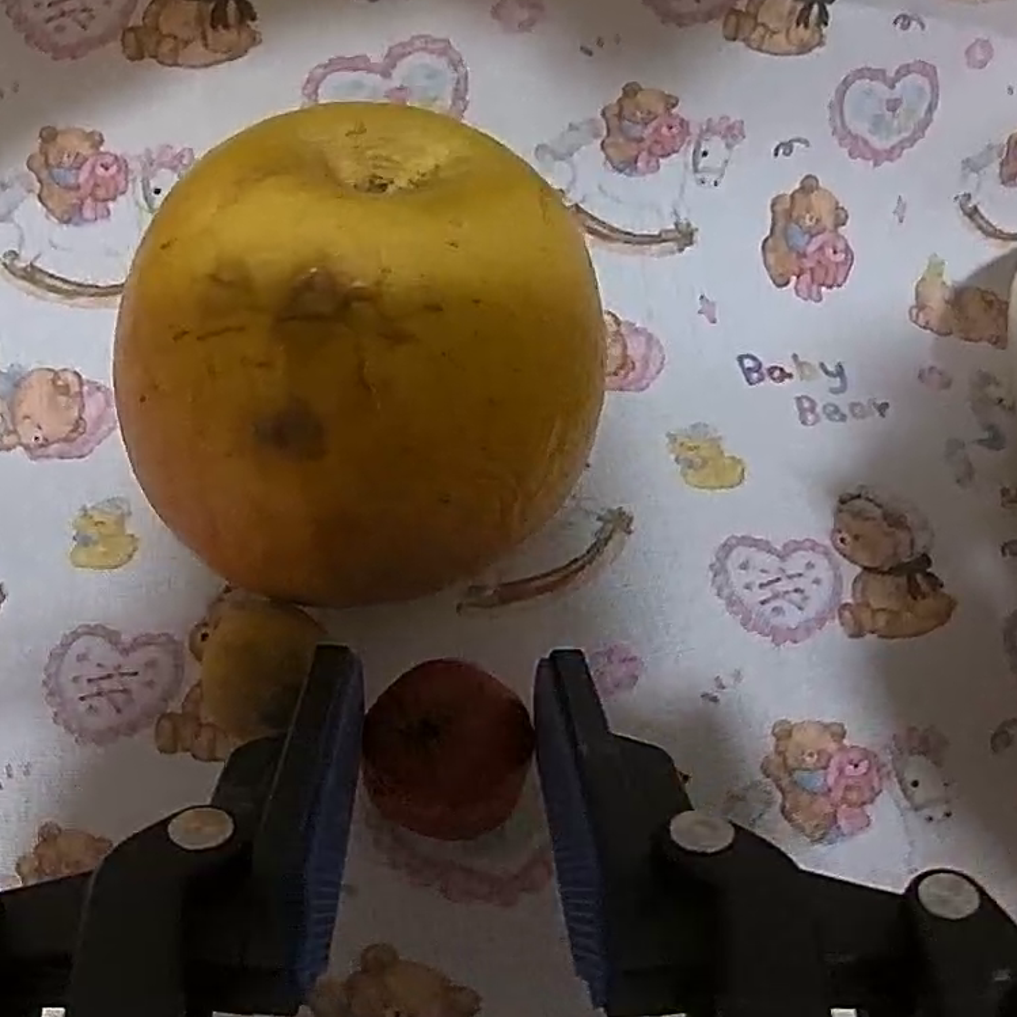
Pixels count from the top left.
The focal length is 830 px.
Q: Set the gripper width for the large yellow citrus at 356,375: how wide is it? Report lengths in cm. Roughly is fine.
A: Around 8 cm across.
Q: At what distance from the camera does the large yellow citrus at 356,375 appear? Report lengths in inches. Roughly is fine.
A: It's 4 in away.
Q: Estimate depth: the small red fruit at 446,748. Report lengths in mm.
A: The small red fruit at 446,748 sits about 116 mm away.
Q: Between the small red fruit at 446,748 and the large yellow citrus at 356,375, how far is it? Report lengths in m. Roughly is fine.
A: Close to 0.05 m.
